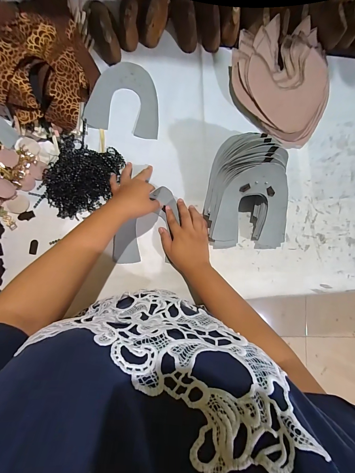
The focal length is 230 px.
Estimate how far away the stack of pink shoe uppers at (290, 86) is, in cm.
51.9
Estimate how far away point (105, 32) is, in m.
0.456
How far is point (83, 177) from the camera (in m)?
0.434
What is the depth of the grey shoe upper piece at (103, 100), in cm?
49.5
